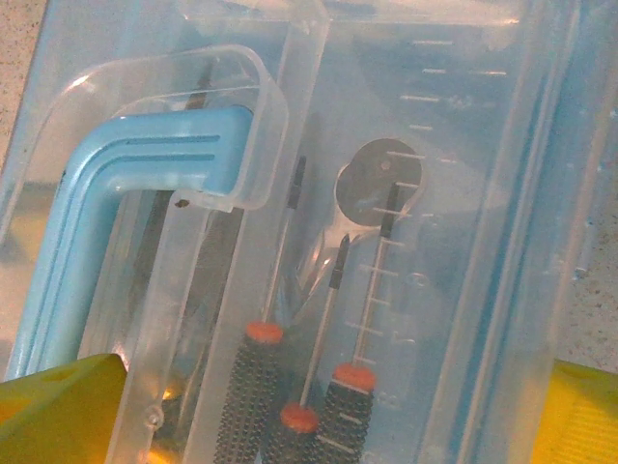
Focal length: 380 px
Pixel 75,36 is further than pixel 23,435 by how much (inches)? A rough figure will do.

9

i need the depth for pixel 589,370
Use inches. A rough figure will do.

3

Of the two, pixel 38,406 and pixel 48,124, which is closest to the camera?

pixel 38,406

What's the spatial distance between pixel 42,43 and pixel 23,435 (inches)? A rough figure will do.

13

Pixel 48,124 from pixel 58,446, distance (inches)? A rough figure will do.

11

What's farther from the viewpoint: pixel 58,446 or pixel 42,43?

pixel 42,43

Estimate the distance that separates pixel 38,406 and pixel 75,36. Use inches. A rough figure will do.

12

